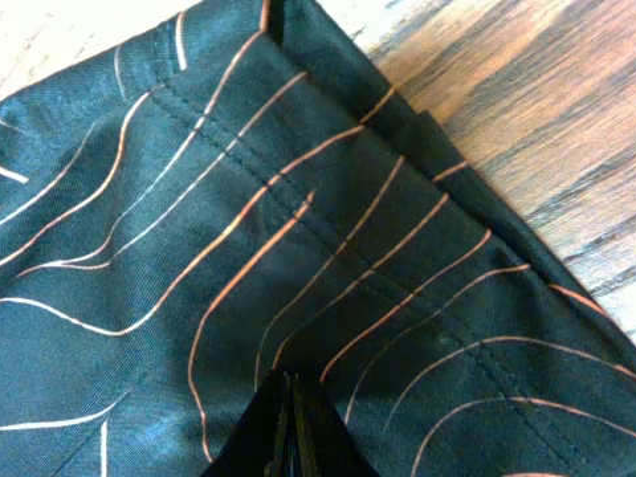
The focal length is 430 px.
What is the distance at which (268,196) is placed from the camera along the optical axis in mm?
84

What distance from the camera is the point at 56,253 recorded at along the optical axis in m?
0.10

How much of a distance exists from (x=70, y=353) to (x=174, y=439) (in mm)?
33

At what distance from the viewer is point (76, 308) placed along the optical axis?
98mm

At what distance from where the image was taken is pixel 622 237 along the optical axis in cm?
7.9

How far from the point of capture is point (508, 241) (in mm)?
82

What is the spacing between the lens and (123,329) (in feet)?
0.31

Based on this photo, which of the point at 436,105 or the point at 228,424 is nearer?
the point at 436,105

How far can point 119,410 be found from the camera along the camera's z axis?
101 mm

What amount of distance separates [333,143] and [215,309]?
0.04 meters

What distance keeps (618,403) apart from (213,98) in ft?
0.32

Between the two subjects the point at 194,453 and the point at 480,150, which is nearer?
the point at 480,150

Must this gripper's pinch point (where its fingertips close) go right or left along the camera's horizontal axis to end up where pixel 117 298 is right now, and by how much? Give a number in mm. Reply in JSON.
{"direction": "left", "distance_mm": 39}

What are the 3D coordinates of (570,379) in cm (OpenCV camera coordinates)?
(4.8, 2.7, 8.5)

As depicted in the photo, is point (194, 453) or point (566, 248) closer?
point (566, 248)

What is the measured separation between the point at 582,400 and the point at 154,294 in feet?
0.29

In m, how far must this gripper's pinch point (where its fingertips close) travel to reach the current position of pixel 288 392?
0.01

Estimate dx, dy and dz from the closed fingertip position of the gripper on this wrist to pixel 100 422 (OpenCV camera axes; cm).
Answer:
(-4.8, 1.1, 0.9)

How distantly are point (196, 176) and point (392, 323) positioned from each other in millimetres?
49

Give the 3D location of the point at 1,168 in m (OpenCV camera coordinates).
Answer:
(-0.072, -0.016, 0.092)

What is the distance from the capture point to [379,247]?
0.276ft

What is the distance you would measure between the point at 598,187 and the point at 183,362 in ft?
0.29

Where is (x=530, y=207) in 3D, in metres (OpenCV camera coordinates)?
(0.038, -0.006, 0.080)

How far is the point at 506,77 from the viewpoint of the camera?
0.244 ft
